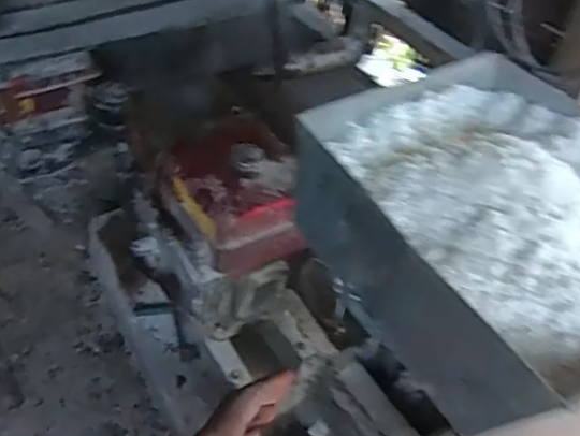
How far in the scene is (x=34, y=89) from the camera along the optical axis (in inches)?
71.89

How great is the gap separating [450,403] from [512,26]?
988mm

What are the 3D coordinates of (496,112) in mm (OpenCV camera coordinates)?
(180, -95, 596)

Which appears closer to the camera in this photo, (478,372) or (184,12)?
(478,372)

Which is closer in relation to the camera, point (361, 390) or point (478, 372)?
point (478, 372)

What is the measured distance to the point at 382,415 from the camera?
59.9cm

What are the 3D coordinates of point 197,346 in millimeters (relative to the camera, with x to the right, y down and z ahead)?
(-221, 296, 1435)

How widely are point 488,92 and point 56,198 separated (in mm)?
1652

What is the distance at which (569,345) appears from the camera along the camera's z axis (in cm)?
41.4

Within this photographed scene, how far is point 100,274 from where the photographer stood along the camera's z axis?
1.744 m

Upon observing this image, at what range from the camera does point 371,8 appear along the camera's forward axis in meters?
1.610

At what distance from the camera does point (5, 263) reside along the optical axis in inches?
69.36

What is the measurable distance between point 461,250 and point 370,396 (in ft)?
0.705

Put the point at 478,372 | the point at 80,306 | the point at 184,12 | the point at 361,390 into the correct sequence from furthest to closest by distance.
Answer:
1. the point at 184,12
2. the point at 80,306
3. the point at 361,390
4. the point at 478,372

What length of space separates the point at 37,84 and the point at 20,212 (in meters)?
0.440

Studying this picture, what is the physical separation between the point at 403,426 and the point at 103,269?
4.287ft

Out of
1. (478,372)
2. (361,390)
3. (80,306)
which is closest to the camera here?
(478,372)

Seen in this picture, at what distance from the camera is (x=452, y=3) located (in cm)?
146.7

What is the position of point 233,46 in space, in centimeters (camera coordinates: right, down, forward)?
(-22.9, -66.0, 240.6)

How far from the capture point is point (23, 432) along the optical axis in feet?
4.698

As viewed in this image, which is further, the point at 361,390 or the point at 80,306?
the point at 80,306

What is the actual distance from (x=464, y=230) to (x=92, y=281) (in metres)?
1.484

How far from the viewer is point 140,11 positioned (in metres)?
1.795
